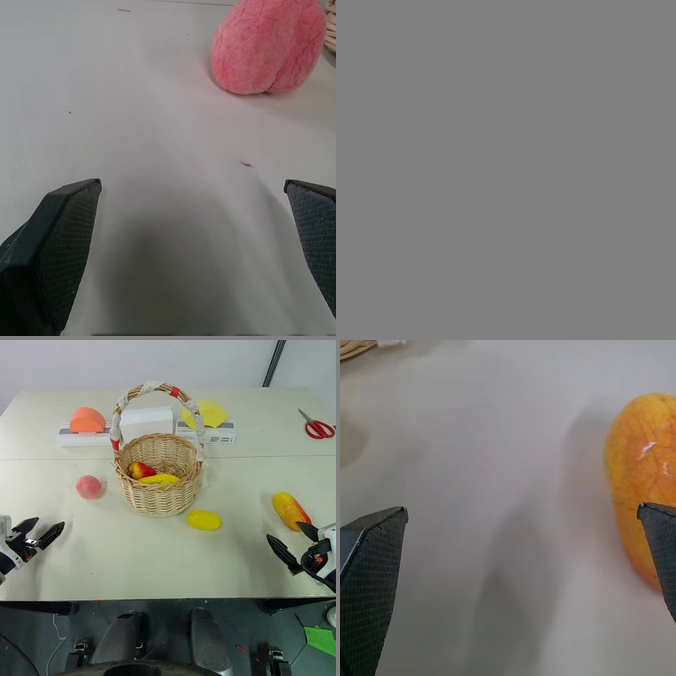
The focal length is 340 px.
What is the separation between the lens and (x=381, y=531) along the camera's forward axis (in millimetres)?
79

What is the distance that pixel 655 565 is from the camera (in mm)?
96

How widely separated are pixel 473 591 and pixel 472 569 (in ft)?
0.03

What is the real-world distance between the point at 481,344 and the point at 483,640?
22.2 cm

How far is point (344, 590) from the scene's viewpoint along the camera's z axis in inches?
2.38

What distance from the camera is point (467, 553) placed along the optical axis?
0.494ft

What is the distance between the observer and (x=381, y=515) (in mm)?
87

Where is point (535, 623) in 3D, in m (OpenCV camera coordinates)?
(0.011, 0.046, 0.134)

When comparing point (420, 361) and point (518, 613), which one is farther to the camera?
point (420, 361)

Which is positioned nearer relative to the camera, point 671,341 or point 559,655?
point 559,655

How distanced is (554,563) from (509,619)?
0.03 meters

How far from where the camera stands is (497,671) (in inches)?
4.81

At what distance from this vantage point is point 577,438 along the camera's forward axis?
7.98 inches

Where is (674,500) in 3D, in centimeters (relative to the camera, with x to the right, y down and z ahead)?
(6.2, -0.3, 12.7)

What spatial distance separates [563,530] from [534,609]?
0.137ft

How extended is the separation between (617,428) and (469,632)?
0.12 metres

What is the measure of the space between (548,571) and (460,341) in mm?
202

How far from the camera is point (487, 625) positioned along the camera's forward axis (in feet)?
0.43

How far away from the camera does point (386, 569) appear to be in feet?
0.27

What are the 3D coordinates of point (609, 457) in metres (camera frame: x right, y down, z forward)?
(0.051, -0.026, 0.171)
